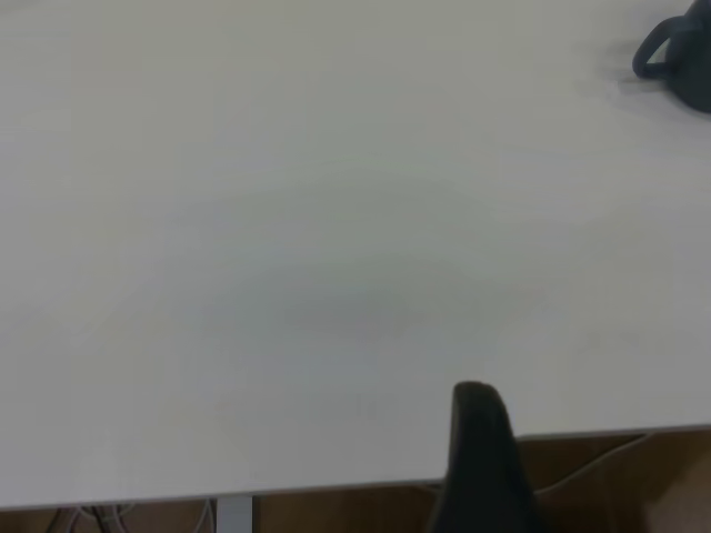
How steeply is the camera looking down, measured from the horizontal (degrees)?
64 degrees
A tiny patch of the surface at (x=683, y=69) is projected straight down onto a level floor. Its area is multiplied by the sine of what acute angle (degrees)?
3 degrees
